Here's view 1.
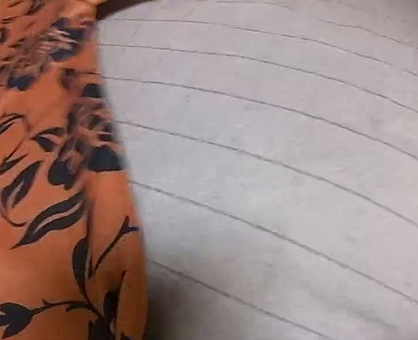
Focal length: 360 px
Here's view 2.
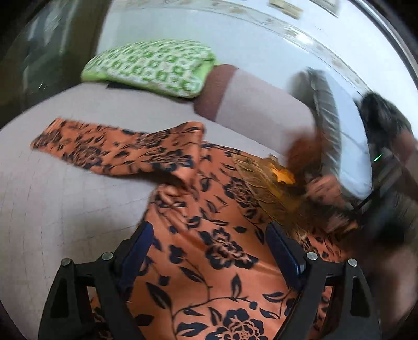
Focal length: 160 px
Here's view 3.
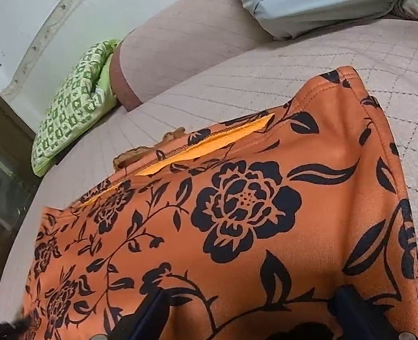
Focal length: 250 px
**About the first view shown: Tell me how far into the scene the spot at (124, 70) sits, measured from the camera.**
about 24.8 cm

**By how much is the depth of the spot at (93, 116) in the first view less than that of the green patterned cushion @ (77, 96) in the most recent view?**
50.2 cm

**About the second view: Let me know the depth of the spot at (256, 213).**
about 26.8 cm

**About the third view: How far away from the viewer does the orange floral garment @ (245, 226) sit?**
about 13.9 cm

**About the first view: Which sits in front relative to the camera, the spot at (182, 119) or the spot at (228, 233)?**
the spot at (228, 233)

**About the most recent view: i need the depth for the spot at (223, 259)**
about 13.2 cm

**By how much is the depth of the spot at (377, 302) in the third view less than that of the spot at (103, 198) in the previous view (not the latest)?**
10.8 cm

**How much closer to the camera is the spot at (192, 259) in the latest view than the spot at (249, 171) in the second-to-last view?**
20.9 cm

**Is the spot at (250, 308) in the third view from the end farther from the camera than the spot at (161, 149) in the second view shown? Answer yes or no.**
no

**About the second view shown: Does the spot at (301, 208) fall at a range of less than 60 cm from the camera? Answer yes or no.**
yes

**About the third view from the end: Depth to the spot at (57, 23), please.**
about 28.5 cm

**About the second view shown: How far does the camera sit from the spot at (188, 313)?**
about 11.5 cm

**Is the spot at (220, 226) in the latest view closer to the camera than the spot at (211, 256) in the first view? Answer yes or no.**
yes

